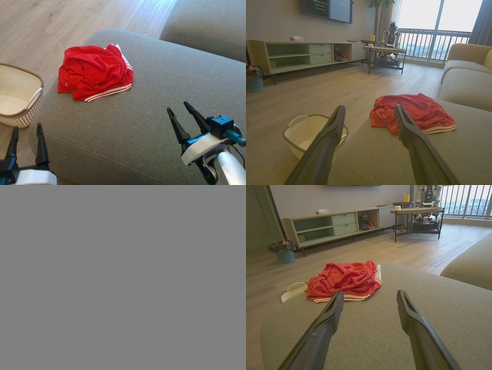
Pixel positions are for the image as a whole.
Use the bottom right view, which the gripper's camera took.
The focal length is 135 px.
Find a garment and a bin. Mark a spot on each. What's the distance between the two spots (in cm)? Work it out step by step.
Garment: at (346, 279), depth ≈ 34.9 cm
Bin: at (282, 252), depth ≈ 153.7 cm
Difference in the image plane ≈ 96.5 cm
Depth difference = 153.7 - 34.9 = 118.8 cm
Straight-line distance = sqrt(difference in the image plane^2 + depth difference^2) = sqrt(96.5^2 + 118.8^2) = 153.1 cm
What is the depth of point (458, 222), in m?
2.87
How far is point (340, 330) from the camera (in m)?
0.26
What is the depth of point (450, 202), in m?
2.96
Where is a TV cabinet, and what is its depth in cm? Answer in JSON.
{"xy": [335, 226], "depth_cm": 191.6}
